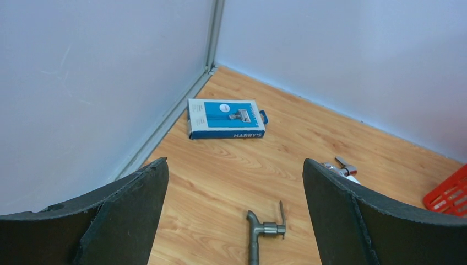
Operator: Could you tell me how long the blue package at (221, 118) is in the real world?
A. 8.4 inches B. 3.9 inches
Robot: A. 8.4 inches
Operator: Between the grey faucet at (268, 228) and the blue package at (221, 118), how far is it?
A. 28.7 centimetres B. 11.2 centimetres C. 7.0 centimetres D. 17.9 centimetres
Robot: A. 28.7 centimetres
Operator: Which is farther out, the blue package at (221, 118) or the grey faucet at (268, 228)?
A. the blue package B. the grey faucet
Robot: A. the blue package
